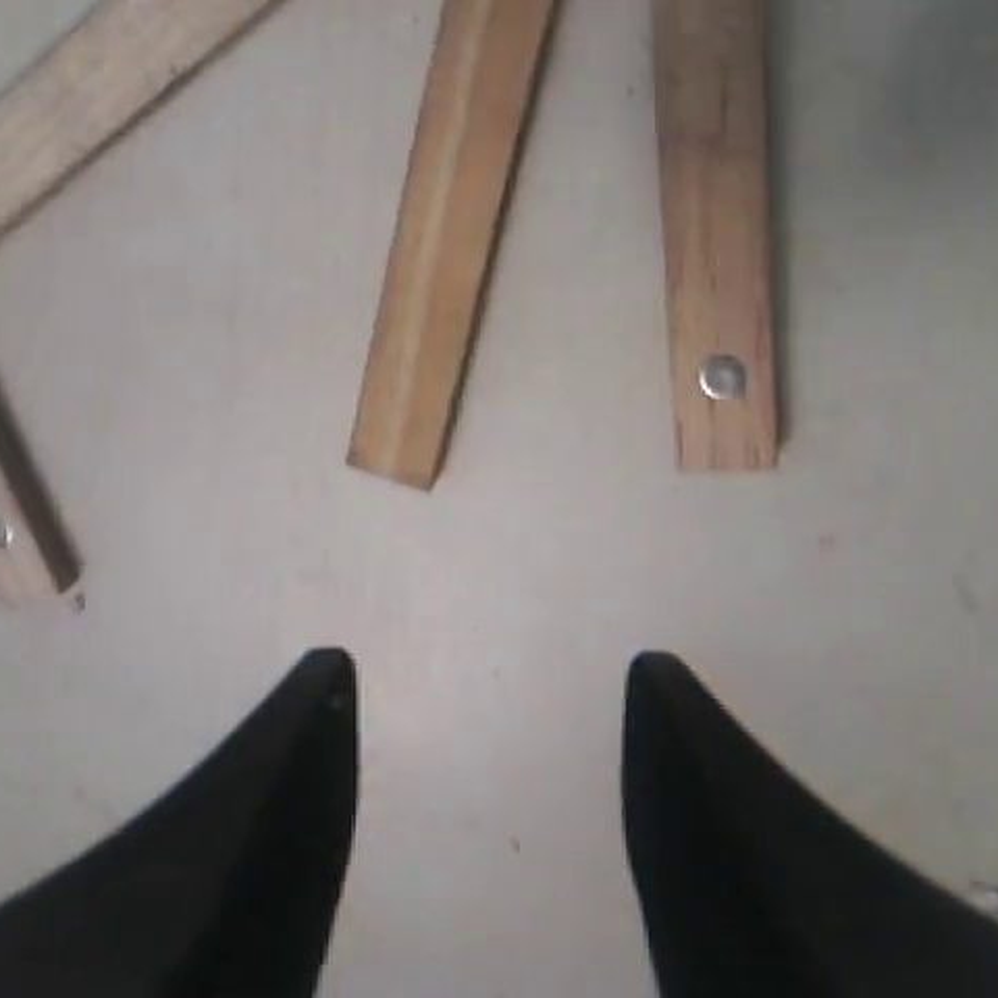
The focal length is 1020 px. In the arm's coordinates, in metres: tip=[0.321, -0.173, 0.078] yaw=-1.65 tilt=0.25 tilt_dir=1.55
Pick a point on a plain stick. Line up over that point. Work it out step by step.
Plain stick: at (456, 231)
Where the gripper would land: (600, 457)
Error right in the picture ~ -0.027 m
Error up in the picture ~ 0.043 m
Picture right, in the arm's axes = (cos(yaw), sin(yaw)) = (cos(-1.65), sin(-1.65)) = (-0.079, -0.997)
Picture up, in the arm's axes = (-sin(yaw), cos(yaw)) = (0.997, -0.079)
Move = error right * picture right + error up * picture up = -0.027 * (-0.079, -0.997) + 0.043 * (0.997, -0.079) = (0.045, 0.024) m
New position = tip + move = (0.321, -0.173) + (0.045, 0.024) = (0.366, -0.149) m
Length of the move = sqrt(0.045**2 + 0.024**2) = 0.051 m
Lined up to begin with (within 0.02 m)? 0.051 >= 0.02, so no
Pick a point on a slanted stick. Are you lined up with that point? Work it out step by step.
Slanted stick: at (73, 107)
Where the gripper would land: (600, 457)
Error right in the picture ~ -0.100 m
Error up in the picture ~ 0.063 m
Picture right, in the arm's axes = (cos(yaw), sin(yaw)) = (cos(-1.65), sin(-1.65)) = (-0.079, -0.997)
Picture up, in the arm's axes = (-sin(yaw), cos(yaw)) = (0.997, -0.079)
Move = error right * picture right + error up * picture up = -0.100 * (-0.079, -0.997) + 0.063 * (0.997, -0.079) = (0.071, 0.095) m
New position = tip + move = (0.321, -0.173) + (0.071, 0.095) = (0.392, -0.078) m
Length of the move = sqrt(0.071**2 + 0.095**2) = 0.119 m
Lined up (within 0.02 m)? 0.119 >= 0.02, so no
